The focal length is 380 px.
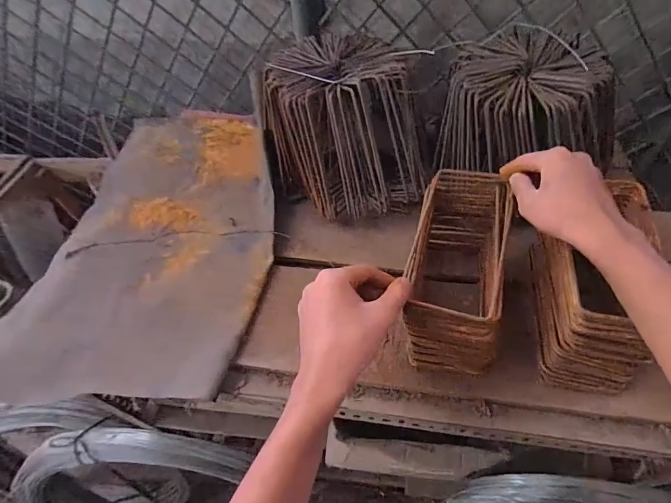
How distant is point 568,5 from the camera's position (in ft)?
2.351

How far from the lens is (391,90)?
1.741ft

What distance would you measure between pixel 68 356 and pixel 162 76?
813 mm

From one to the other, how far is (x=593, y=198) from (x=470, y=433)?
0.311 m

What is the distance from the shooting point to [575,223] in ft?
1.069

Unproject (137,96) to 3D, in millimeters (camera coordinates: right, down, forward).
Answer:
(-559, -446, 1153)

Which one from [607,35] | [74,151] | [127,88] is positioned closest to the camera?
[607,35]

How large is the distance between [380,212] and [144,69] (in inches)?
33.44

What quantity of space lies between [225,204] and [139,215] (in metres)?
0.143

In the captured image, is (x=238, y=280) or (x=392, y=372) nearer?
(x=392, y=372)

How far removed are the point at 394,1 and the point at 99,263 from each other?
0.746 metres

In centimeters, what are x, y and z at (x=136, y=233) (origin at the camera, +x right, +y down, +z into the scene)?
(-32.5, -2.9, 66.7)

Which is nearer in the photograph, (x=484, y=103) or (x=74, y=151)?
(x=484, y=103)

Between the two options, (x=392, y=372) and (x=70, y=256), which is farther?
(x=70, y=256)

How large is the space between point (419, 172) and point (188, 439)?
2.438ft

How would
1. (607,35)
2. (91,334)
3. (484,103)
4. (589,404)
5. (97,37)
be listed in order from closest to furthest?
(589,404) < (484,103) < (91,334) < (607,35) < (97,37)

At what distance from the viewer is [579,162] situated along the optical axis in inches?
13.71

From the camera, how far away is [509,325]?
0.502m

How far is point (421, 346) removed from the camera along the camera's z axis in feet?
1.381

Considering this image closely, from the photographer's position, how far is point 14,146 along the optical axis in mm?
1455

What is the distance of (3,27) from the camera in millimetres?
1084

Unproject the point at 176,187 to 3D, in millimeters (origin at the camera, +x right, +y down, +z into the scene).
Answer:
(-300, -122, 762)

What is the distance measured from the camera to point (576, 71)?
491 millimetres
